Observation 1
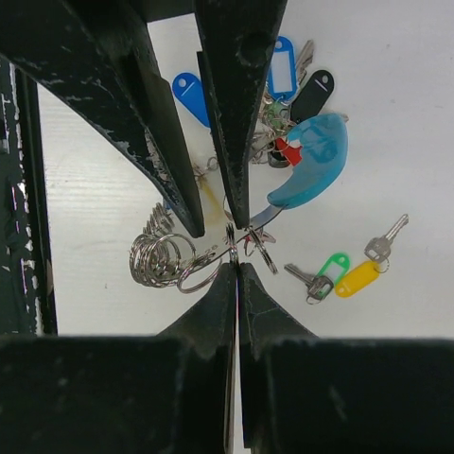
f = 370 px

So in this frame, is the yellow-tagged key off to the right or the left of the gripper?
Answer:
right
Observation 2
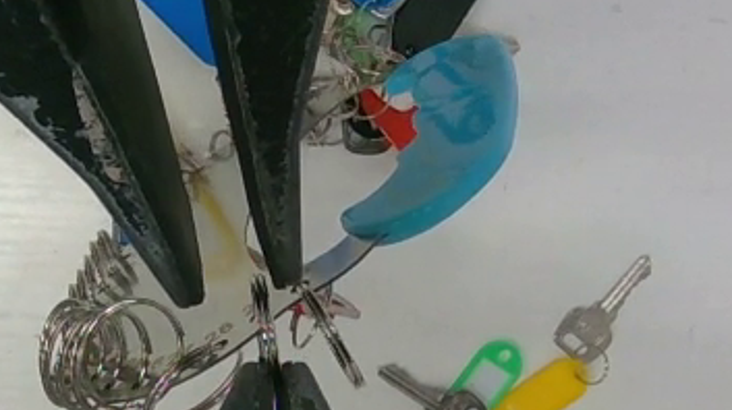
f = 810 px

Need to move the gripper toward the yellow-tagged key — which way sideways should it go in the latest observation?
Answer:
right
